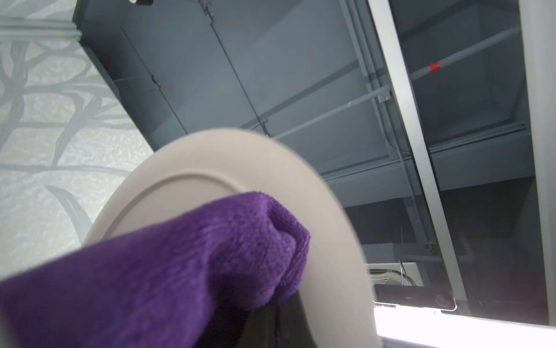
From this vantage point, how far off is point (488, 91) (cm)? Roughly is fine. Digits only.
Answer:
158
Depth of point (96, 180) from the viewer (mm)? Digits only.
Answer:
534
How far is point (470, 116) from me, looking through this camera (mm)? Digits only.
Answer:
1691
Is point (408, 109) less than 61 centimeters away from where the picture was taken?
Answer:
nope
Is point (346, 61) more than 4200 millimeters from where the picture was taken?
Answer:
nope
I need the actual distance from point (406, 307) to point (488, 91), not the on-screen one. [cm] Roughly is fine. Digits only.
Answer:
203
